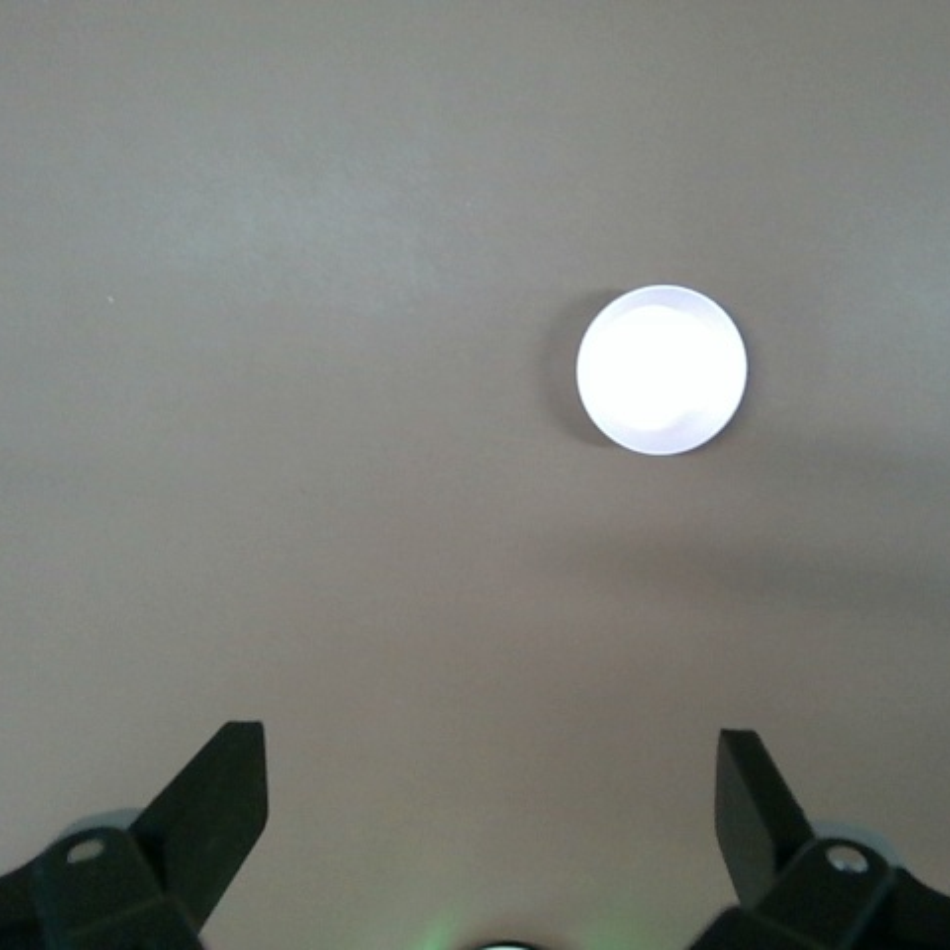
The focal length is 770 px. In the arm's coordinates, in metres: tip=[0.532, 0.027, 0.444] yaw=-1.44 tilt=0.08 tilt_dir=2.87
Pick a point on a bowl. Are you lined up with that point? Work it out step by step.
Bowl: at (662, 371)
Spot straight below the gripper: (545, 470)
Gap right in the image: about 0.089 m
Gap up in the image: about 0.076 m
Image right, in the arm's axes = (cos(yaw), sin(yaw)) = (cos(-1.44), sin(-1.44)) = (0.130, -0.991)
Image up, in the arm's axes = (-sin(yaw), cos(yaw)) = (0.991, 0.130)
Move = gap right * image right + gap up * image up = 0.089 * (0.130, -0.991) + 0.076 * (0.991, 0.130) = (0.087, -0.078) m
Goal = tip + move = (0.532, 0.027) + (0.087, -0.078) = (0.619, -0.051) m
Length of the move = sqrt(0.087^2 + (-0.078)^2) = 0.117 m
Lined up (within 0.02 m)? 0.117 >= 0.02, so no
